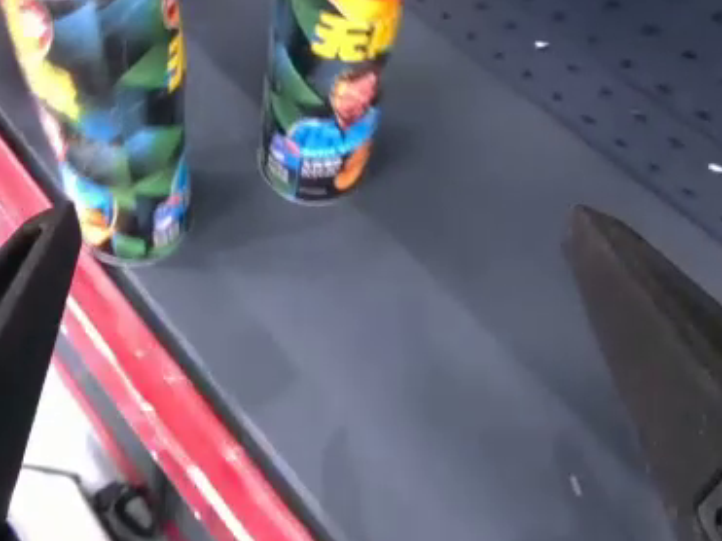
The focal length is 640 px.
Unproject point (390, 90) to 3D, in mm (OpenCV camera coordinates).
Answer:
(19, -122, 437)

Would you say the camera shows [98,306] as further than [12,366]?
Yes

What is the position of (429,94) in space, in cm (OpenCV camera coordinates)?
(4.5, -11.9, 44.2)

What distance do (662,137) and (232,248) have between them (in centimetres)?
26.3

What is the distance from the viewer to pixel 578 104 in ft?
1.418

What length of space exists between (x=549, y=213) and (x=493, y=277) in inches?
2.50

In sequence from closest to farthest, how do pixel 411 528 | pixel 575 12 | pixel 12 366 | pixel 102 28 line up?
pixel 12 366 < pixel 102 28 < pixel 411 528 < pixel 575 12

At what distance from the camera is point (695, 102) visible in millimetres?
381

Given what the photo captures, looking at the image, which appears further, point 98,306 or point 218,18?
point 218,18

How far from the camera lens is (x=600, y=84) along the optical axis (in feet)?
1.357

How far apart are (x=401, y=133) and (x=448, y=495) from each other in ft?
0.729

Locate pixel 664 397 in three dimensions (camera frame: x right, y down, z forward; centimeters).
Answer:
(4.3, 1.8, 10.0)

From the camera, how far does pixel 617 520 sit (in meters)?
0.317

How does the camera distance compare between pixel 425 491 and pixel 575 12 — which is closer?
pixel 425 491

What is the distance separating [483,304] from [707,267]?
0.141 metres

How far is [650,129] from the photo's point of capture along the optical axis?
0.409 metres

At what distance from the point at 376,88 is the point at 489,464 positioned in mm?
187

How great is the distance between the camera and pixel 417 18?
18.94 inches

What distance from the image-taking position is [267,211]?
0.373m

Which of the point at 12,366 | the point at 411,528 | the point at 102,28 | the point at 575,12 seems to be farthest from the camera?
the point at 575,12

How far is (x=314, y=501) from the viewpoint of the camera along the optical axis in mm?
295

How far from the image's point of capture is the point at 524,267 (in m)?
0.382

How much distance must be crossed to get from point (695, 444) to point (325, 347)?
0.250 meters
